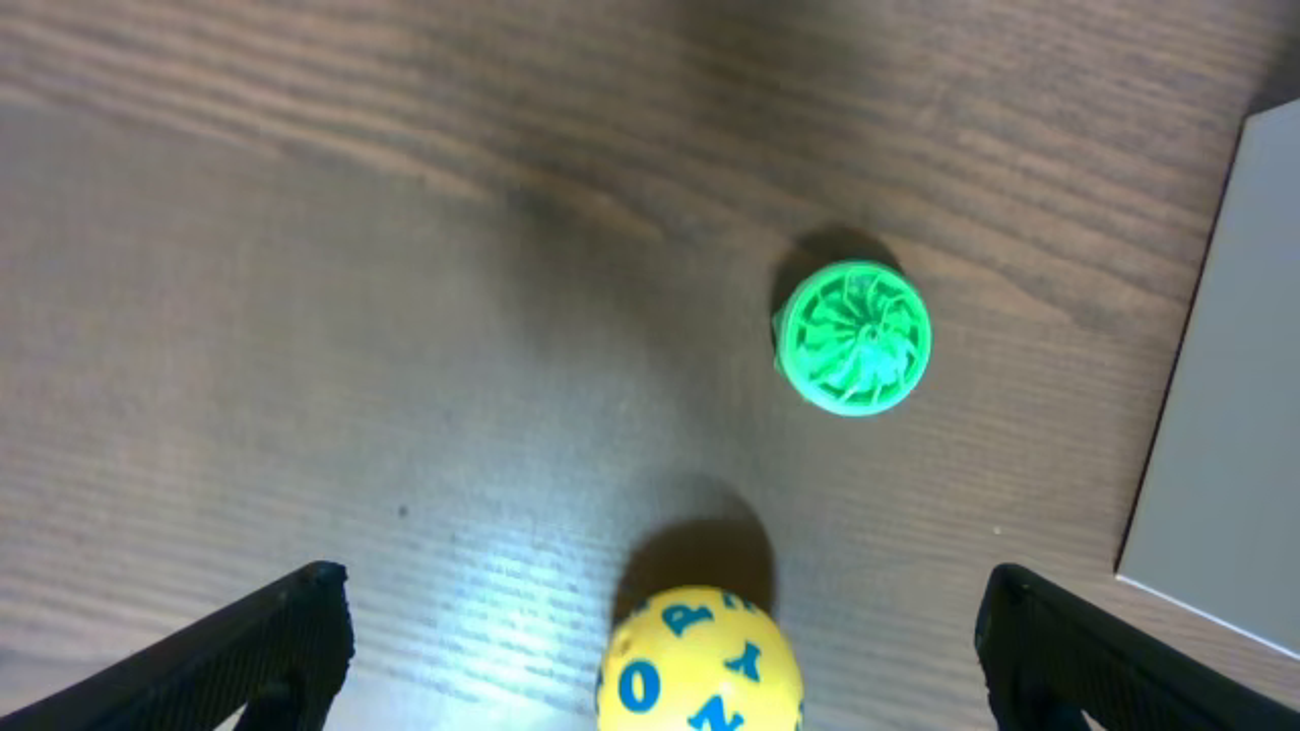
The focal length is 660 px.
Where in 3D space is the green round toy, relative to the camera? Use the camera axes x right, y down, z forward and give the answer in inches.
(2.5, -0.6, 8.7)
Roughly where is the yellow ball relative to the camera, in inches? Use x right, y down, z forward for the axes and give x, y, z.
(0.5, 3.4, 7.4)
